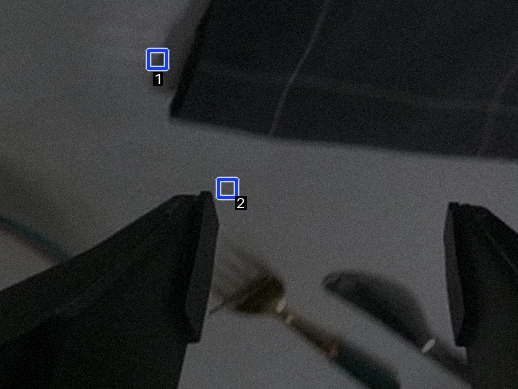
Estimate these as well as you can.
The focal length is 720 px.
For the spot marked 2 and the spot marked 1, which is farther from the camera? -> Ranking the spot marked 2 and the spot marked 1 by depth, the farther comes out as the spot marked 2.
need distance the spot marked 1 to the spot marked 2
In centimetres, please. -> Going straight from the spot marked 1 to the spot marked 2 covers 6.4 cm.
